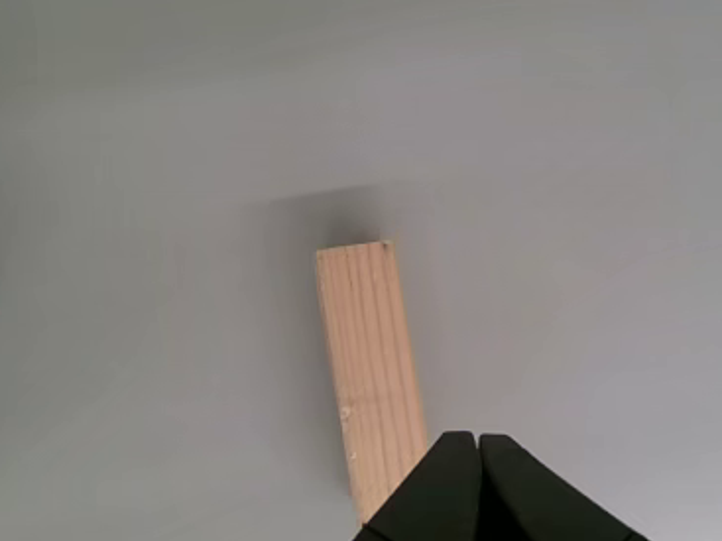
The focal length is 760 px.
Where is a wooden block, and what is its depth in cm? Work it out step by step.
Position in the image: (359, 278)
Endpoints: (336, 387), (413, 374)
Size in pixels = √((413 - 336)² + (387 - 374)²) = 78 px
Physical size ≈ 3.4 cm
Distance from the camera = focal length · physical size / size in pixels = 760 · 3.4 / 78 = 33.1 cm
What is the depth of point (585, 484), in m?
0.39
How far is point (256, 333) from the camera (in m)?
0.38
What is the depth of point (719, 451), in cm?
39.4
